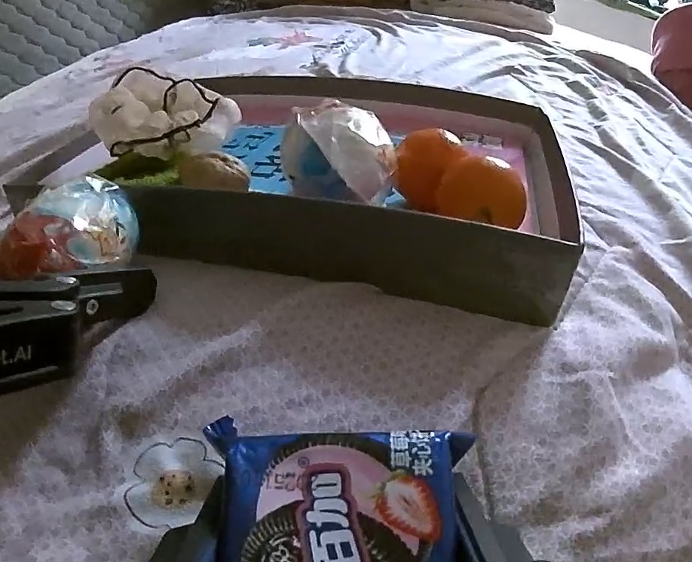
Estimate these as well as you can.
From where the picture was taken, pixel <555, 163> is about 242 mm away.
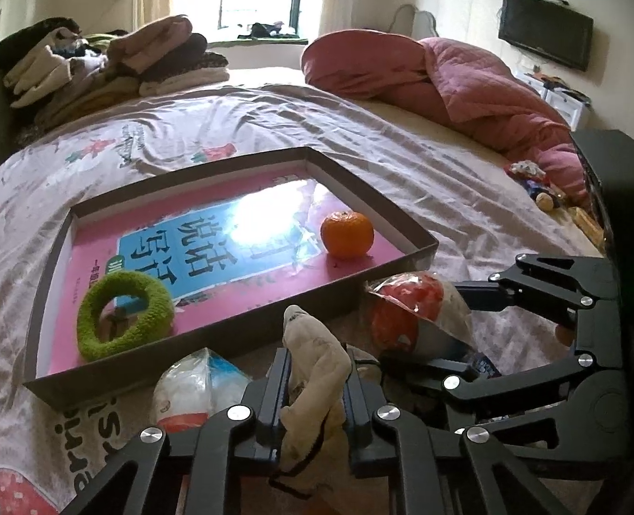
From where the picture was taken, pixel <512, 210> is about 314 mm away.
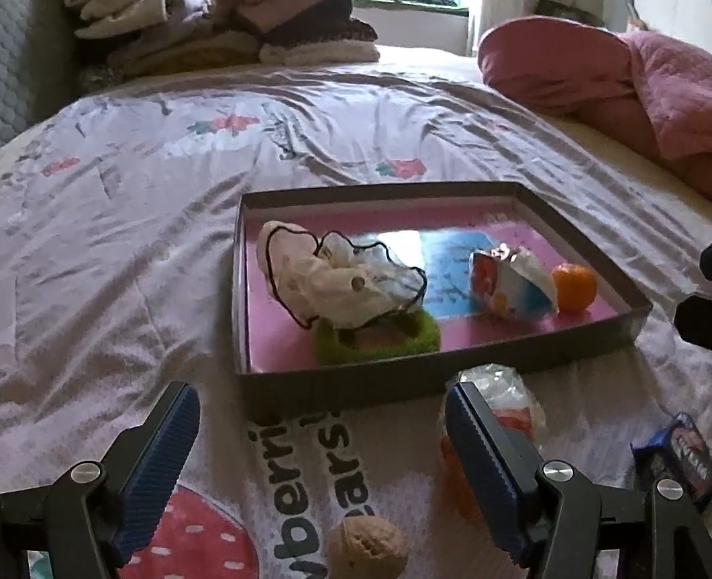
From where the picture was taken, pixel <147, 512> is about 73 mm away.
